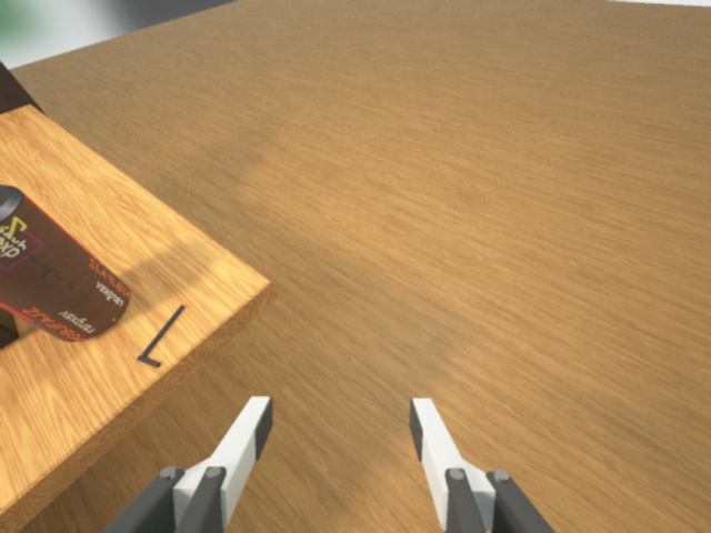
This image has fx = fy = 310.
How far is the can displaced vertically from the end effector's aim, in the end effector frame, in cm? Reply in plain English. To bring the jaws onto the can vertically in the wrist view, the gripper should travel 6 centimeters up.
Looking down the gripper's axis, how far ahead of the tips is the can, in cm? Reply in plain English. The approach depth from the fingertips to the can is about 8 centimeters.
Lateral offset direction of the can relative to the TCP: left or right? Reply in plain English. For alignment with the can, the direction of travel is left.
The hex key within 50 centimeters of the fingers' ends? Yep.
